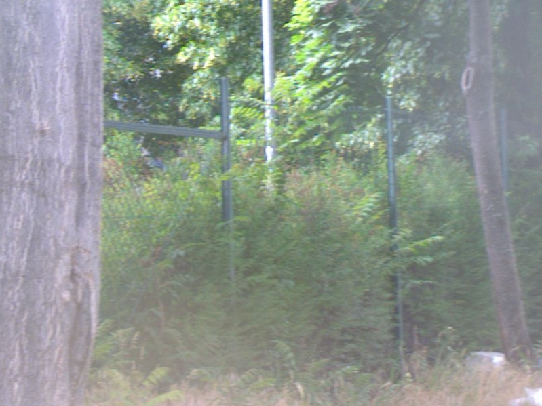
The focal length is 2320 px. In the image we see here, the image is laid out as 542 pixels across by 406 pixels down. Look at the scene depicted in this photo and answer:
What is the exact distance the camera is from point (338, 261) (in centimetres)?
1365

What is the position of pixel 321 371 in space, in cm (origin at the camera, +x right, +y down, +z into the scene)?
(30, 99, 1372)

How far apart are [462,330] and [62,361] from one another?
7.17m

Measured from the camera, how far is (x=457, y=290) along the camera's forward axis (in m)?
16.3

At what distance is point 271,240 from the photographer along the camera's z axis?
1330 centimetres

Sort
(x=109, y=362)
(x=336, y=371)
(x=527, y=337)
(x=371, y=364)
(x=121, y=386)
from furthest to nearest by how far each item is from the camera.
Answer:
(x=527, y=337) → (x=371, y=364) → (x=336, y=371) → (x=121, y=386) → (x=109, y=362)

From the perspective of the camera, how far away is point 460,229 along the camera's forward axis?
16477 millimetres

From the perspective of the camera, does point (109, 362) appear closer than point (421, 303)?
Yes

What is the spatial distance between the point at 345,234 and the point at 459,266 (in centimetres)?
225

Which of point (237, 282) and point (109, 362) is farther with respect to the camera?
point (237, 282)

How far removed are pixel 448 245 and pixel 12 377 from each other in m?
6.76

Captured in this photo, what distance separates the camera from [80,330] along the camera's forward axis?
961 centimetres

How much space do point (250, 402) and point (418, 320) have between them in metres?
4.82

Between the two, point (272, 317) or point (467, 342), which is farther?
point (467, 342)

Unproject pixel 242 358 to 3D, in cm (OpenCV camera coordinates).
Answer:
(-15, 83, 1250)

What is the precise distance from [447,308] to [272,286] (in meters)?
3.62

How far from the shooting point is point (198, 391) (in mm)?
11881

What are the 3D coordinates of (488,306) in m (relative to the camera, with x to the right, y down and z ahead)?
(1.59, 0.75, 17.02)

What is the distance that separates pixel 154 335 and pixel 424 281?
3.96m

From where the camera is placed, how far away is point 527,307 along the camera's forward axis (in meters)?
15.6

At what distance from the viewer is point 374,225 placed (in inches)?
581

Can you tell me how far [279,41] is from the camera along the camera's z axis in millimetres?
24789

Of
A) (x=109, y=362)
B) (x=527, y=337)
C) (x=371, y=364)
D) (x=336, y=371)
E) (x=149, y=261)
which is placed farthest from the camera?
(x=527, y=337)
